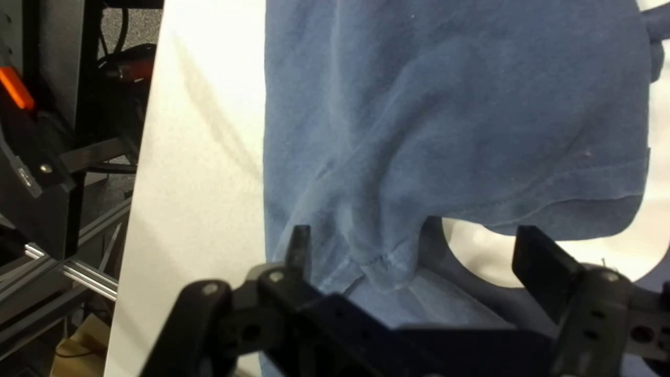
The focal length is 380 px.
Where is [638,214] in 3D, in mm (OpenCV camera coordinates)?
(138, 11, 176)

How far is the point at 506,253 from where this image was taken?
0.686ft

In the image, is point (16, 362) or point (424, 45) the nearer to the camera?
point (424, 45)

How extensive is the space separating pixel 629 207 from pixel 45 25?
396 millimetres

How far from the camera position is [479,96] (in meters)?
0.168

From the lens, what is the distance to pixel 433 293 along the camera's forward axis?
0.686ft

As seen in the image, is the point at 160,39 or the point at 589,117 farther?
the point at 160,39

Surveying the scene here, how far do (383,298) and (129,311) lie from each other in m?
0.313

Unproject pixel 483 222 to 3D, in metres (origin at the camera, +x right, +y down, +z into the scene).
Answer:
(0.072, 0.016, 0.188)

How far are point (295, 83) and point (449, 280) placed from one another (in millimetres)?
142

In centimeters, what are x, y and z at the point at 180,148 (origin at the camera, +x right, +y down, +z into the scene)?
(-11.8, -3.1, 28.8)

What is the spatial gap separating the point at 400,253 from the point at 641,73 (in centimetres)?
12.6

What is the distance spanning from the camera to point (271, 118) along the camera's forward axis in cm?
23.0

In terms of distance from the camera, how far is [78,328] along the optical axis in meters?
2.055

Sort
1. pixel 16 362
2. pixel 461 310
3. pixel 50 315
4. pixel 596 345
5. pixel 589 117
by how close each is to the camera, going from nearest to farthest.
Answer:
pixel 596 345, pixel 589 117, pixel 461 310, pixel 50 315, pixel 16 362

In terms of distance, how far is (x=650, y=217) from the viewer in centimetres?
17.5

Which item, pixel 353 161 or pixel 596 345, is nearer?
pixel 596 345

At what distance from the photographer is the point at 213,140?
27.2 centimetres

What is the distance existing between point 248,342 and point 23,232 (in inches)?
18.20

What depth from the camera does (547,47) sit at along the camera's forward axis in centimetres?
15.8

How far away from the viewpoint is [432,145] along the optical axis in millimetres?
176

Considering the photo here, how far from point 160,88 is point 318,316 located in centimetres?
24.2

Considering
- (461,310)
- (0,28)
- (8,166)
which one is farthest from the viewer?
(8,166)
